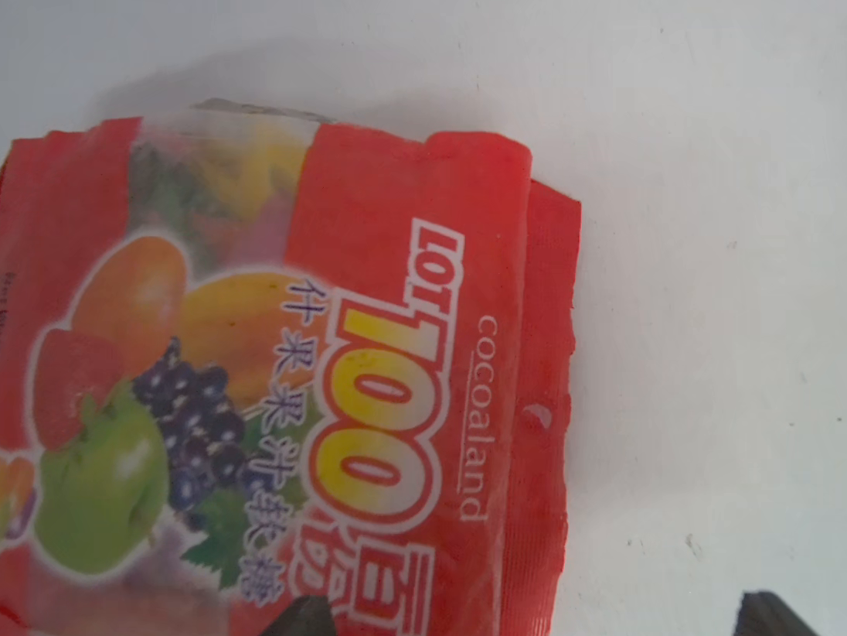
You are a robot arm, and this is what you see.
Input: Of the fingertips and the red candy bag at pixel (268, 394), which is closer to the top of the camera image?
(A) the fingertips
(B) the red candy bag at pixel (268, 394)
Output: B
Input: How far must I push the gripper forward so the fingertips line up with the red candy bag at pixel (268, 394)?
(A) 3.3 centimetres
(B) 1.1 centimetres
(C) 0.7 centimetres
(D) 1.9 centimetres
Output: A
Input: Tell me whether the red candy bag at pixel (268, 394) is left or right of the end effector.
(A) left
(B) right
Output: A
